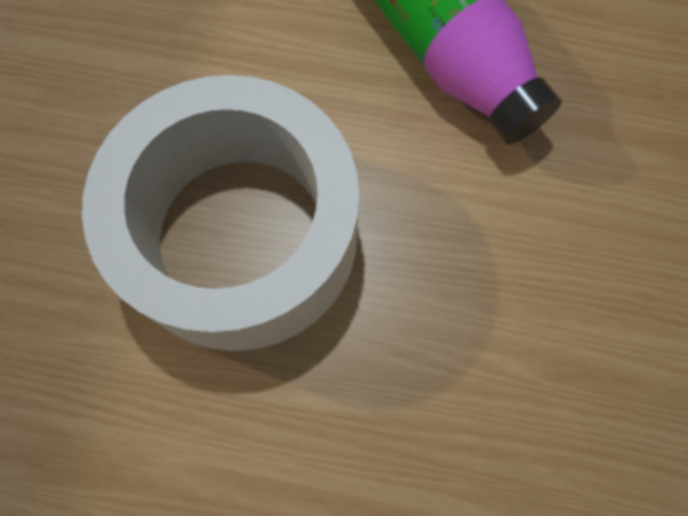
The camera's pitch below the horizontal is 73°.
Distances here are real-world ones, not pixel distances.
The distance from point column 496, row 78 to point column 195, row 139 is 13.5 cm.
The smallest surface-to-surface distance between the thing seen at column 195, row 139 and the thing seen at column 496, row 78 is 6.2 cm.
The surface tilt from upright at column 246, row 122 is 0°.
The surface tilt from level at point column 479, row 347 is 0°.
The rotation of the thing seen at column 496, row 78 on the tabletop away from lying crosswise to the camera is 58°.
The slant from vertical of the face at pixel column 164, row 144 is 0°.
